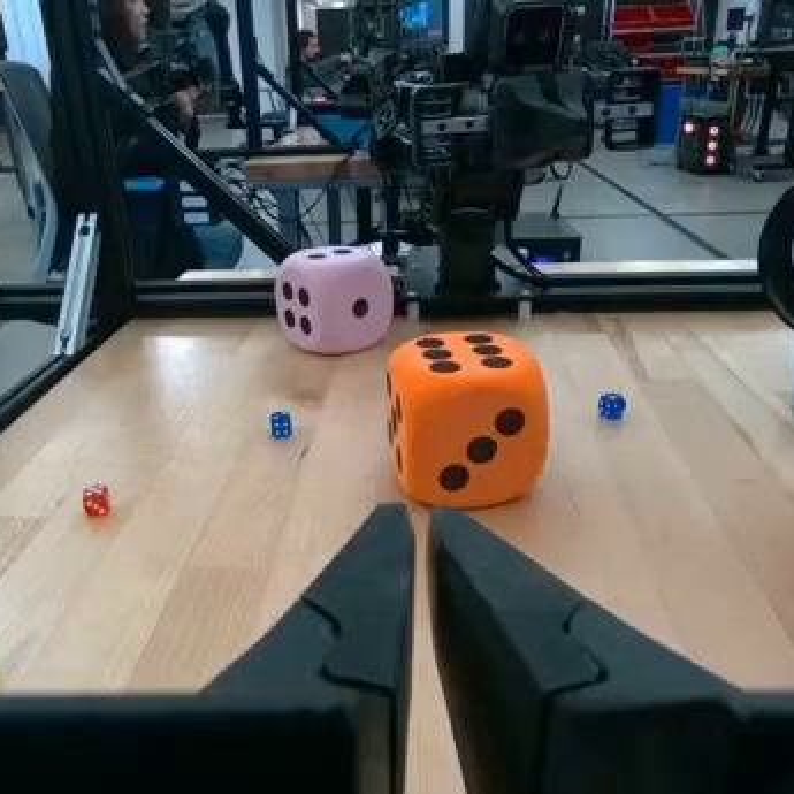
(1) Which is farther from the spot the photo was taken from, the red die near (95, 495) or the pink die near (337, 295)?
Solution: pink die
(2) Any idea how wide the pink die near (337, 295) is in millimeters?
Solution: 102
